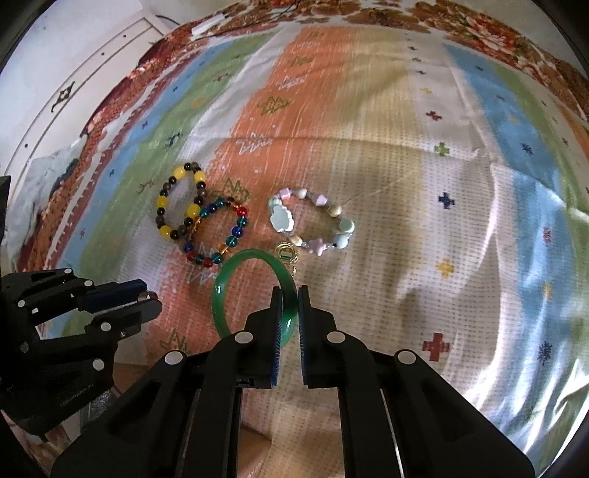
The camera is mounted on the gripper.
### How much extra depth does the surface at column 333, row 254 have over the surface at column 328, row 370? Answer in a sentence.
Relative to the camera, the surface at column 333, row 254 is deeper than the surface at column 328, row 370 by 9.6 cm.

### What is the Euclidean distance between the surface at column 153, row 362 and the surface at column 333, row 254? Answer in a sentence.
Between the surface at column 153, row 362 and the surface at column 333, row 254, the distance is 18.8 cm.

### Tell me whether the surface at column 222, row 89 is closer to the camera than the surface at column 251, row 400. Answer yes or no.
no

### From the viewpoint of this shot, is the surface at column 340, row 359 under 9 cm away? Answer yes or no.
yes

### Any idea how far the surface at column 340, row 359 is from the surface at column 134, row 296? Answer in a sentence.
The 3D distance between the surface at column 340, row 359 and the surface at column 134, row 296 comes to 15.4 cm.

